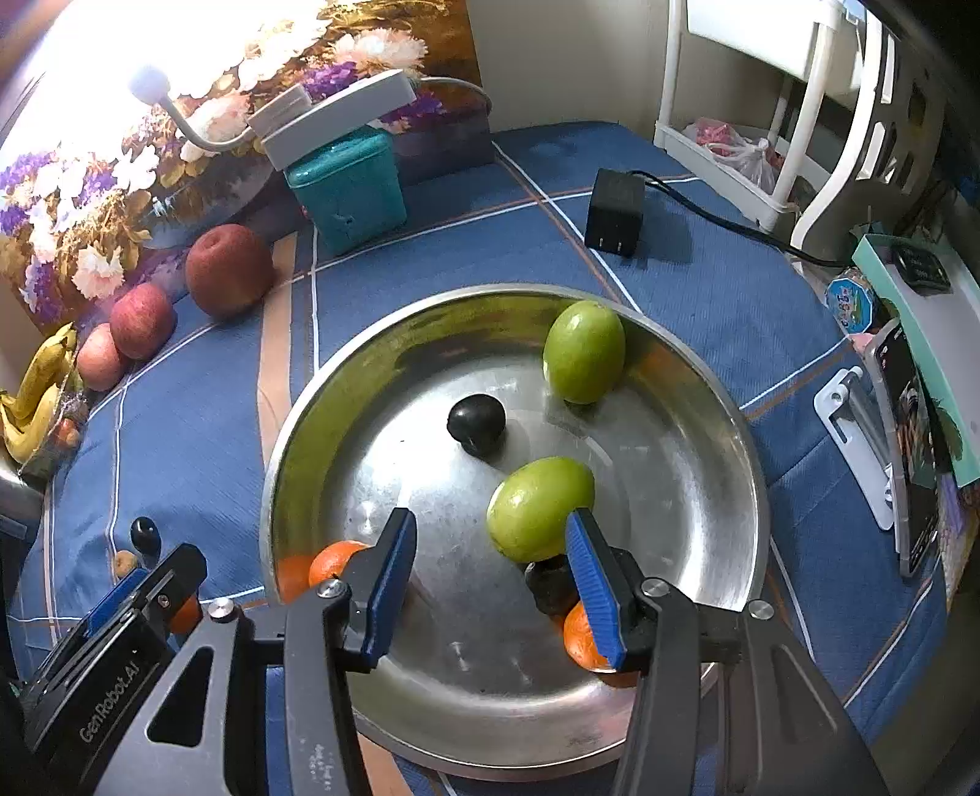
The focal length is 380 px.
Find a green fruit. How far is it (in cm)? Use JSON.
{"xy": [528, 509], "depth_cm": 14.3}
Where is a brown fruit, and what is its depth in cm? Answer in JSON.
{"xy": [229, 269], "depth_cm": 22.1}
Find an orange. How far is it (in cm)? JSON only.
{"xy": [328, 565], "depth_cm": 14.4}
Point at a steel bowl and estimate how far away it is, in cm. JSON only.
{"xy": [478, 689], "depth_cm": 14.3}
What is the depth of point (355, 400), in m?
0.194
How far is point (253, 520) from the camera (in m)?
0.183
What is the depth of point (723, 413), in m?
0.156
